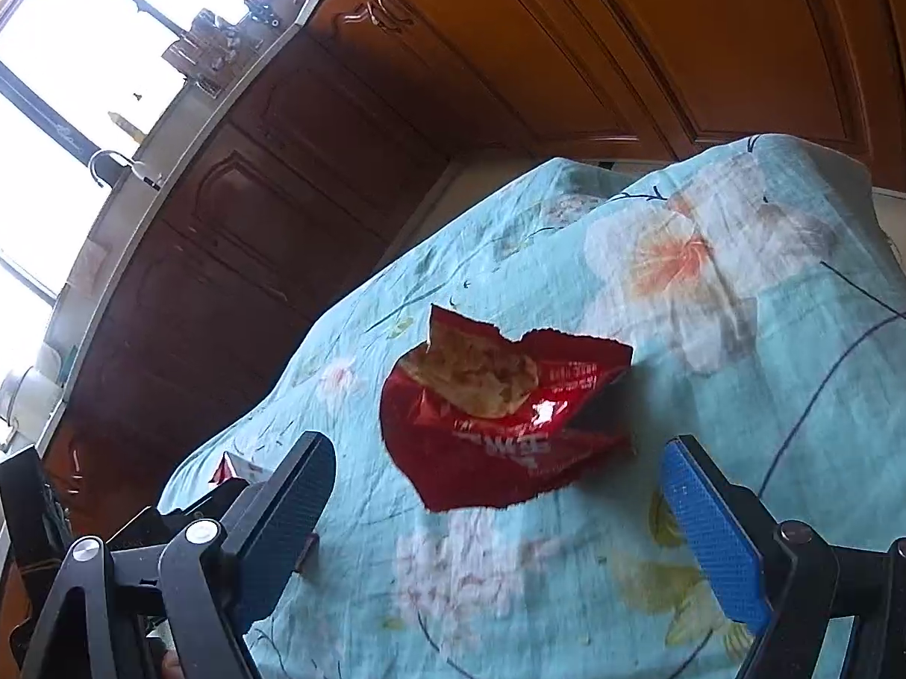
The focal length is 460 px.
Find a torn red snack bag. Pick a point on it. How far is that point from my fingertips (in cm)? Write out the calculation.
Where the fingertips would meet: pixel (496, 437), depth ≈ 12.9 cm
Torn red snack bag: pixel (486, 420), depth ≈ 12.2 cm
Ahead = object depth - fingertip depth = 12.2 - 12.9 = -0.7 cm
Right of the fingertips ≈ -0.3 cm
Down from the fingertips ≈ -0.7 cm
Total distance = √(ahead² + right² + down²) = √((-0.7)² + (-0.3)² + (-0.7)²) = 1.0 cm
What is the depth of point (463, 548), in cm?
15.1
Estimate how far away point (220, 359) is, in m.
1.193
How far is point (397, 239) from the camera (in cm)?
136.6
